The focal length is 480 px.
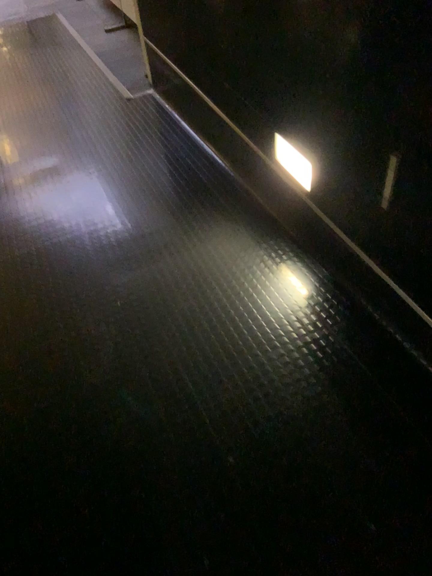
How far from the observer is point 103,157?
265 centimetres

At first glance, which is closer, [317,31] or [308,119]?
[317,31]

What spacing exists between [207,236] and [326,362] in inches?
31.1

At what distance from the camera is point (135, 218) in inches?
86.3

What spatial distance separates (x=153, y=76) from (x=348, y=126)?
2.13 meters

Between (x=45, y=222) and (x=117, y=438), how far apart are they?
4.07 feet

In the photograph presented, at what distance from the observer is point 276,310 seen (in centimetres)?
167

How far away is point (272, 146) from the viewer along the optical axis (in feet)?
6.19

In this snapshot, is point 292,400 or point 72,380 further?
point 72,380

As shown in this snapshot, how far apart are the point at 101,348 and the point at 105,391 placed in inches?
7.2

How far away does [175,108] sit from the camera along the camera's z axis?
2.86 metres

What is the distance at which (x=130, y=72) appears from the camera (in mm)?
3912

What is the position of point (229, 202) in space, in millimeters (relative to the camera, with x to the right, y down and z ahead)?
(66, -362, 2191)

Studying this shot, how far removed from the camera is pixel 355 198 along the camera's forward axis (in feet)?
4.78

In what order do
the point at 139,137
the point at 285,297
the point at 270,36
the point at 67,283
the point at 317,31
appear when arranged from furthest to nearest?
the point at 139,137 > the point at 67,283 > the point at 285,297 > the point at 270,36 > the point at 317,31

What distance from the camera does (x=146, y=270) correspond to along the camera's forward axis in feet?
6.29

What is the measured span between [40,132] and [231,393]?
227cm

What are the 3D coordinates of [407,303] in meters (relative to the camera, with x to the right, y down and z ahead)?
(0.56, 0.06, 1.41)

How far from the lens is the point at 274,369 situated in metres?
1.50

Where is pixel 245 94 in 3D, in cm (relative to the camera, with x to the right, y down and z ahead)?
(12, -74, 190)

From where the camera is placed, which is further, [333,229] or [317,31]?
[333,229]

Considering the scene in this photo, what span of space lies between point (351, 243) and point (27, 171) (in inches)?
74.4

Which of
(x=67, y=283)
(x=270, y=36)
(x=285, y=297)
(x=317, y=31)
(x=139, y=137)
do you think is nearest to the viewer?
(x=317, y=31)
